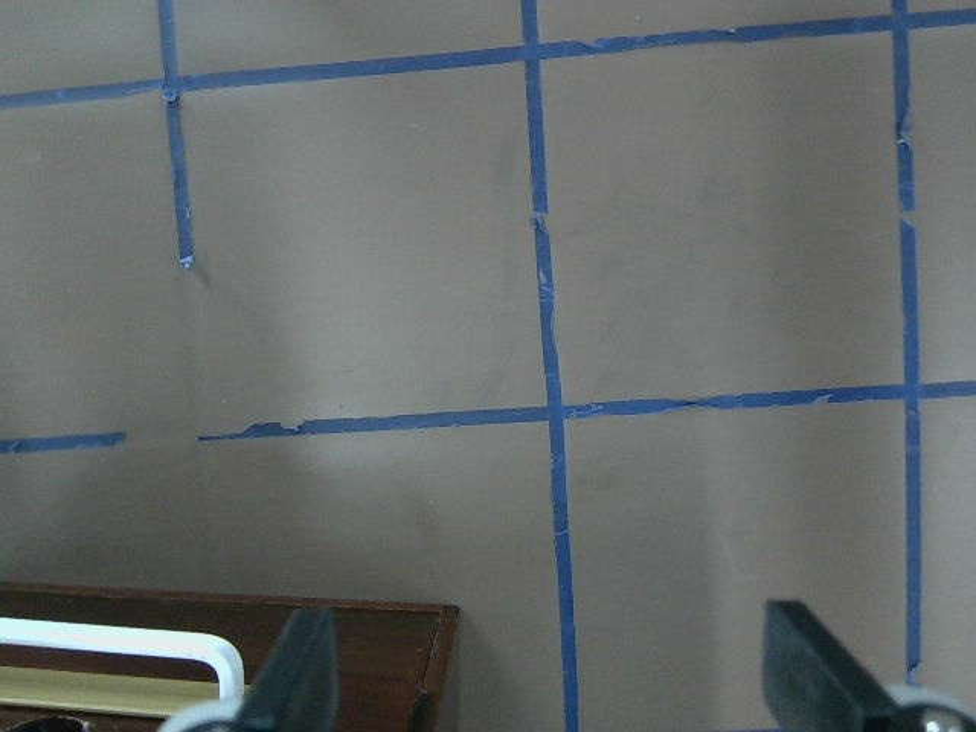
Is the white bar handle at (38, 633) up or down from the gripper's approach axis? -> down
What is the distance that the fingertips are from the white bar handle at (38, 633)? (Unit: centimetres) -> 30.5 centimeters
